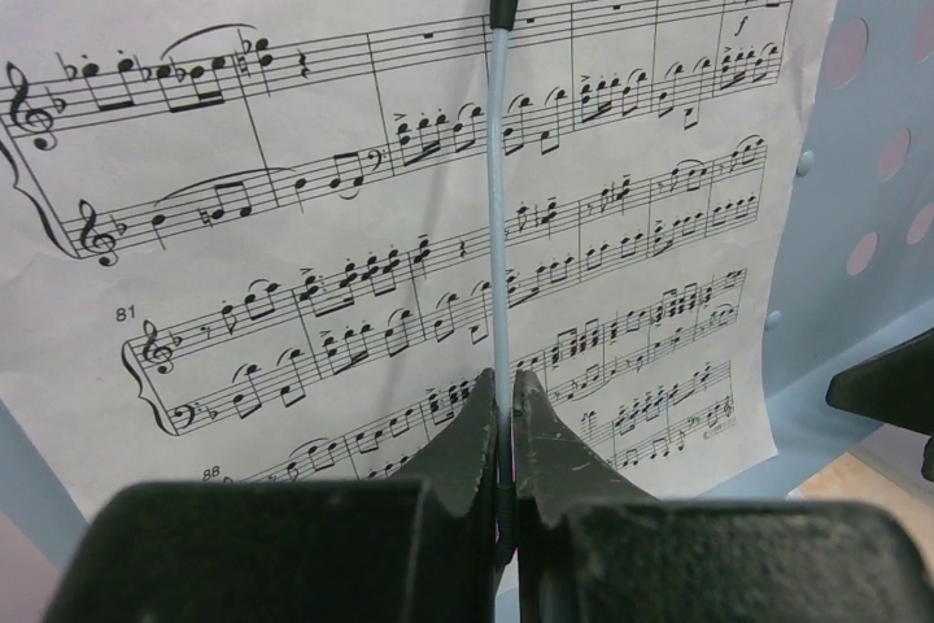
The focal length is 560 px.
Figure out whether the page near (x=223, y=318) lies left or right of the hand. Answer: left
